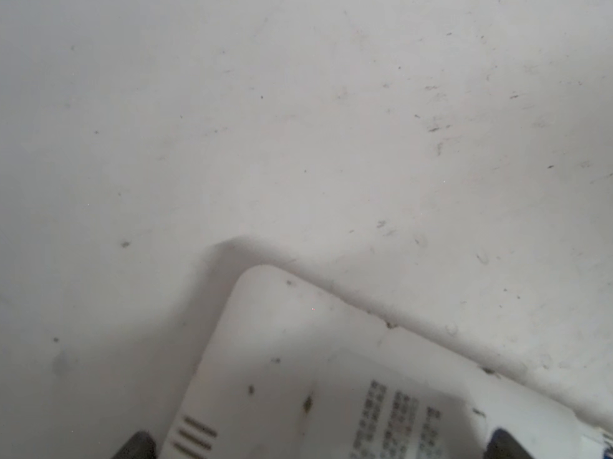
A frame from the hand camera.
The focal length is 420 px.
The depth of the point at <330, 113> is 13 centimeters.
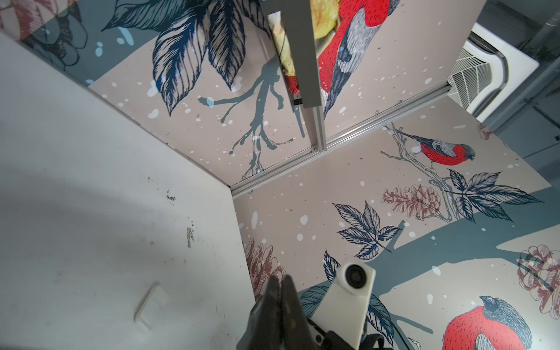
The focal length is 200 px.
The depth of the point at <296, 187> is 80 centimeters.
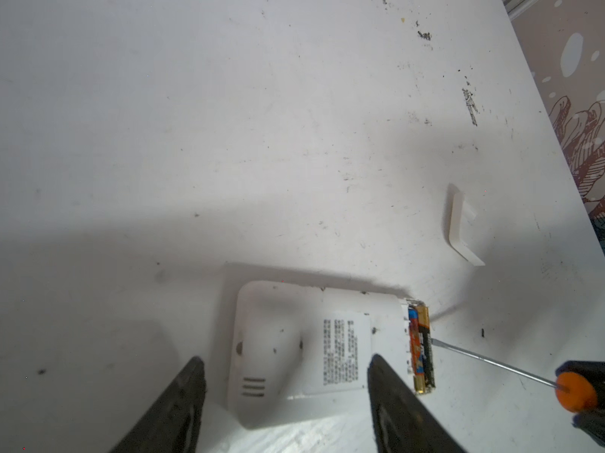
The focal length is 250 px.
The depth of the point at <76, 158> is 9 centimeters.
